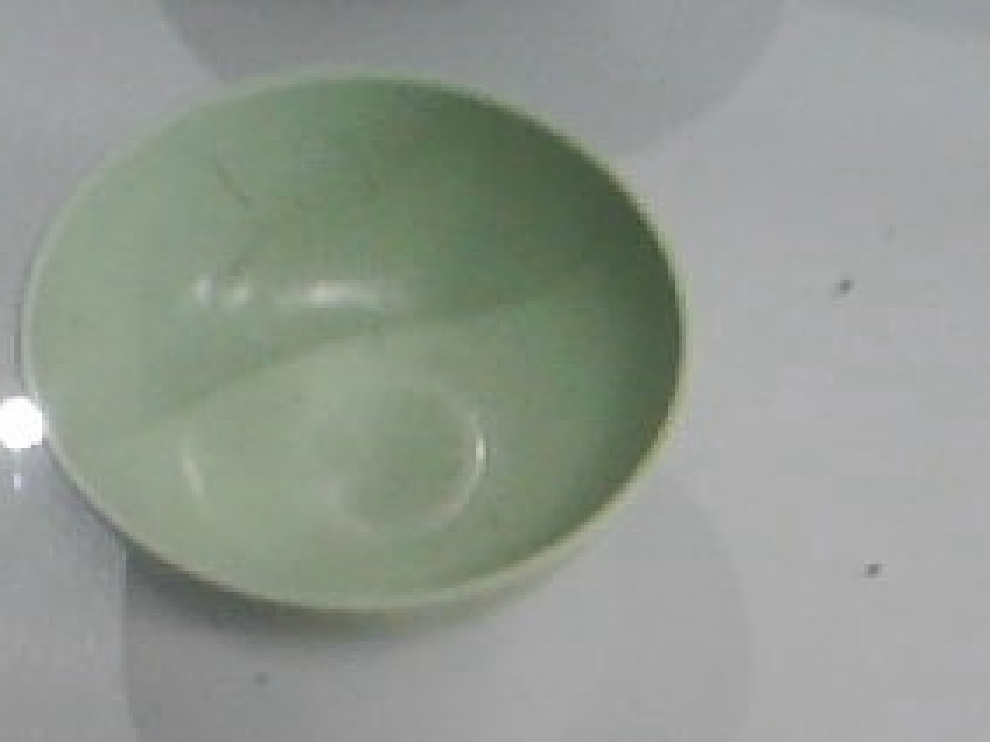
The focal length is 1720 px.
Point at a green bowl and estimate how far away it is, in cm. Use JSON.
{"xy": [351, 334], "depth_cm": 42.0}
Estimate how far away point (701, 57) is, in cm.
46.9
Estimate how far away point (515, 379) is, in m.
0.41
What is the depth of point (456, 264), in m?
0.41
